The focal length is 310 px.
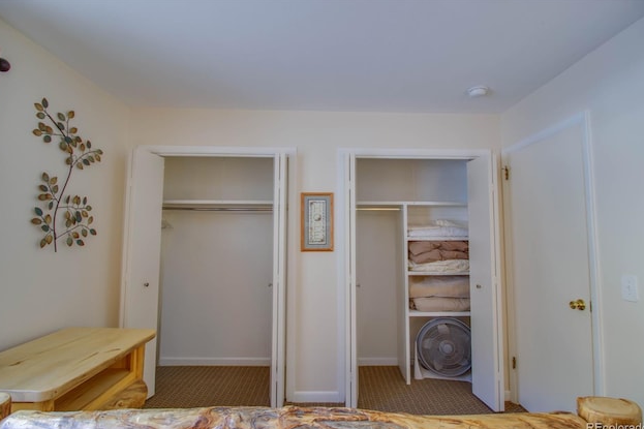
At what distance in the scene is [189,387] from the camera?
2.73 m

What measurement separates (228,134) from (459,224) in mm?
2389

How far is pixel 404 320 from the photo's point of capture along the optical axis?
289 centimetres

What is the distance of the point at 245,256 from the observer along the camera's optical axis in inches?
129

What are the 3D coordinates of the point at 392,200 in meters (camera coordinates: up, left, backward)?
(0.15, -0.75, -3.31)

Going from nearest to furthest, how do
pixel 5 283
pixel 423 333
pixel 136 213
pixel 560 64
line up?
pixel 5 283 → pixel 560 64 → pixel 136 213 → pixel 423 333

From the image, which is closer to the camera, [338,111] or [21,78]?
[21,78]

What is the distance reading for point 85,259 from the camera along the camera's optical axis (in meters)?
2.12

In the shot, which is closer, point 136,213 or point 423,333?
point 136,213

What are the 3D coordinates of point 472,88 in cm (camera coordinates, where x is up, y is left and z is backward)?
(89, -107, -219)

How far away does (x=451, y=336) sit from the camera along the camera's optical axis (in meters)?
2.96

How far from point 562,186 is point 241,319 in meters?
2.99

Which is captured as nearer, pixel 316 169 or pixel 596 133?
pixel 596 133

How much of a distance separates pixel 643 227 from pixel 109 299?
332 centimetres

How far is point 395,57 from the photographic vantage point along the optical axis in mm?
1832

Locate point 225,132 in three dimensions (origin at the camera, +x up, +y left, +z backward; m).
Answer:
(0.69, 0.81, -2.61)

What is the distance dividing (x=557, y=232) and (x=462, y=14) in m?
1.47

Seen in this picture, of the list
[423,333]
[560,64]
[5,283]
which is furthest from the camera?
[423,333]

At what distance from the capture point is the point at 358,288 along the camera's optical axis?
129 inches

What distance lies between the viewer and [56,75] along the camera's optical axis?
6.17 feet

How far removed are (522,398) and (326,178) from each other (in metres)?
2.30

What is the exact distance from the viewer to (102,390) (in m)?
1.54

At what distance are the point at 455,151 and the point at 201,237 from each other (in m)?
2.61
